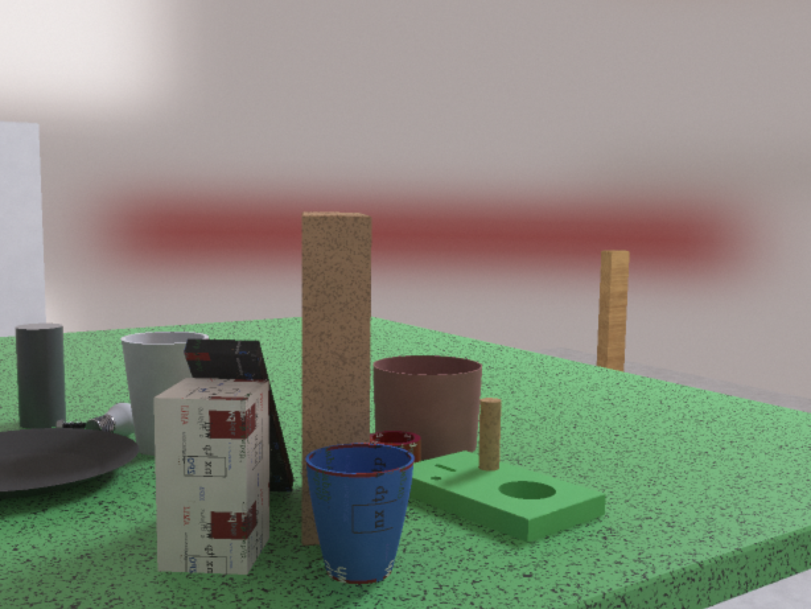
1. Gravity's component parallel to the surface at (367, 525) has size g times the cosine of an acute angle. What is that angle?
About 10°.
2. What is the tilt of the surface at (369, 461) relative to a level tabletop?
About 83°.
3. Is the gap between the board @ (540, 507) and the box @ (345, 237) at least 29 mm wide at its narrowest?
No.
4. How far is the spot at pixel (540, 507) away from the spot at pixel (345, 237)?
About 206 mm.
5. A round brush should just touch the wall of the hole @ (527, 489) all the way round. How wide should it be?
About 38 mm.
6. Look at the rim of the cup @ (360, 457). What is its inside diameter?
About 55 mm.
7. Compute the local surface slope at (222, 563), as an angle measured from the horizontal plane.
About 90°.
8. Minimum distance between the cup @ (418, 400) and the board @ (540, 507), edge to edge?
About 27 mm.
